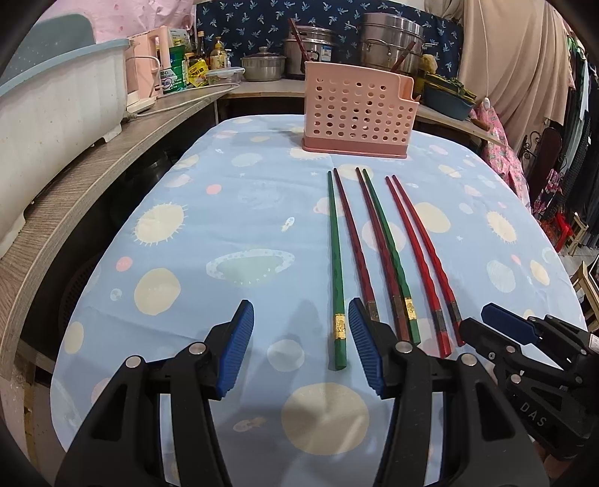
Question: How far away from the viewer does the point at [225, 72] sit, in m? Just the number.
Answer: 0.633

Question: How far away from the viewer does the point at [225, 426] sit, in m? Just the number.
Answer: 0.103

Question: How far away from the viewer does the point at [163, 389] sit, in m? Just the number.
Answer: 0.061

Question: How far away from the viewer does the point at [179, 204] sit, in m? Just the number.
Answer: 0.246

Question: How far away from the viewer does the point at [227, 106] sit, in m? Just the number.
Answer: 0.692

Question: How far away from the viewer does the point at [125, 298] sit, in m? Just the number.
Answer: 0.157

